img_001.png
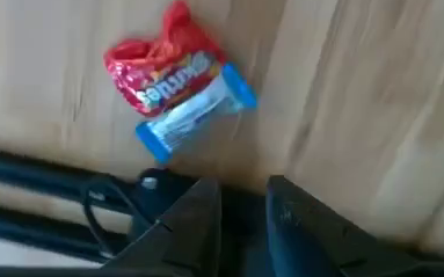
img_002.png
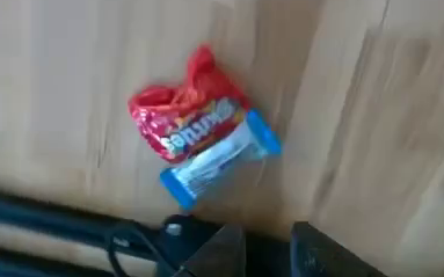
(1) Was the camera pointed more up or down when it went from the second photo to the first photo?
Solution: down
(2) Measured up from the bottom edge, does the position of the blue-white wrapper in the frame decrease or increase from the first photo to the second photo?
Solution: decrease
